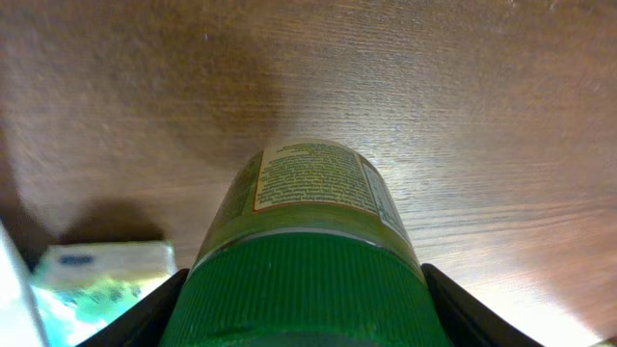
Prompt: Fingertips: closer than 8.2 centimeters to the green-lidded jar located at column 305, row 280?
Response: yes

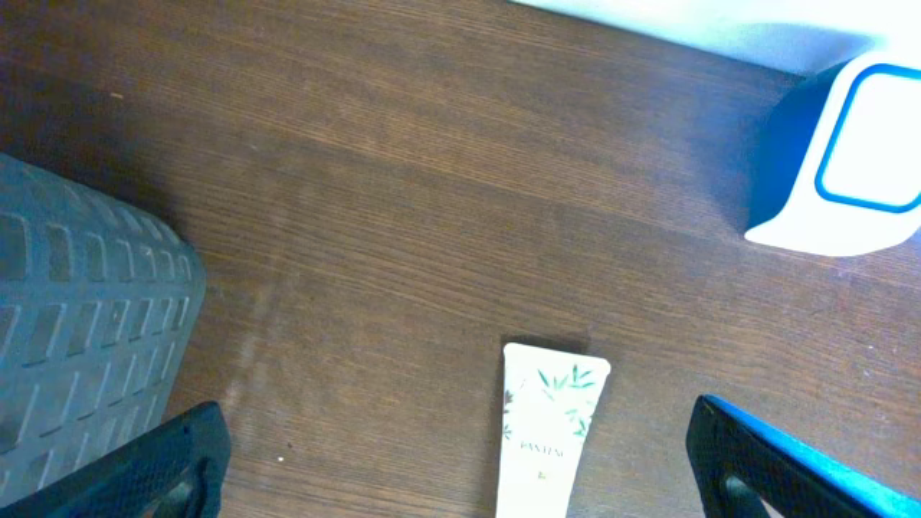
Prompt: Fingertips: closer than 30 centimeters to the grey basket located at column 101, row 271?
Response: yes

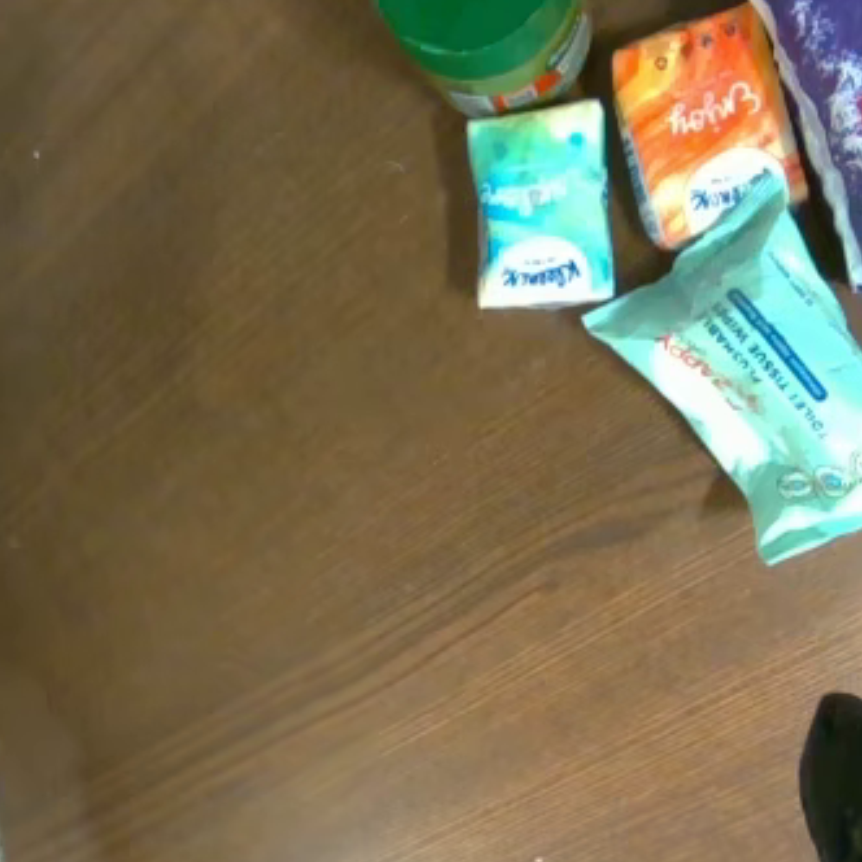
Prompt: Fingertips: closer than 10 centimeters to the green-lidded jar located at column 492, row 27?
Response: no

